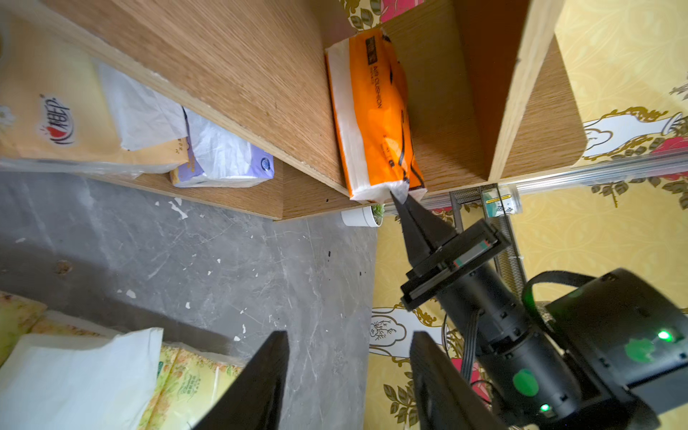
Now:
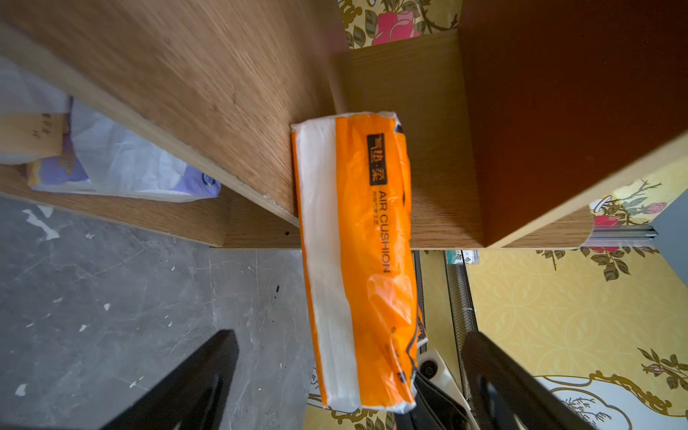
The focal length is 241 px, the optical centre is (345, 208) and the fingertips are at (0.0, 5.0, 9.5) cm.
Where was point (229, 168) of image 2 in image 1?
[279, 146]
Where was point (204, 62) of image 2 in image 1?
[258, 89]
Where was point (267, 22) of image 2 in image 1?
[286, 48]
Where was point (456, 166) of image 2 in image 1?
[458, 118]
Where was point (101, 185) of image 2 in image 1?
[211, 175]
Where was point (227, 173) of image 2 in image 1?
[279, 149]
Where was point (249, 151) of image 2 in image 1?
[288, 135]
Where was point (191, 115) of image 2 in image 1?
[257, 120]
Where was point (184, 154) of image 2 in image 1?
[256, 141]
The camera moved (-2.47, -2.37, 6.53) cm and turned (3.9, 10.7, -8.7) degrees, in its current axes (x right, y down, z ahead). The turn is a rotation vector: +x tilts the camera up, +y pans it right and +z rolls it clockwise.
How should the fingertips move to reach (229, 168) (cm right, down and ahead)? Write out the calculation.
Same point in image 1: (279, 146)
Lens distortion: small, but non-square pixels can throw off triangulation
Depth by eye ≈ 9.7 cm
Right of the camera = (x − centre x) × depth / focal length = (229 − 345) × 9.7 / 241 = -4.7 cm
Down from the camera = (y − centre y) × depth / focal length = (168 − 208) × 9.7 / 241 = -1.6 cm
Offset = (right, down, depth) − fingertips = (-4.7, -1.6, 9.7) − (0.0, 5.0, 9.5) = (-4.7, -6.6, 0.2) cm
If I closed now, would that point be between the fingertips? no
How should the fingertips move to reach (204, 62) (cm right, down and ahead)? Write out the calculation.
Same point in image 1: (258, 89)
Lens distortion: small, but non-square pixels can throw off triangulation
Depth by eye ≈ 8.6 cm
Right of the camera ≈ -5.1 cm
Down from the camera ≈ -4.9 cm
Offset = (right, down, depth) − fingertips = (-5.1, -4.9, 8.6) − (0.0, 5.0, 9.5) = (-5.1, -9.9, -0.9) cm
If I closed now, would that point be between the fingertips? no
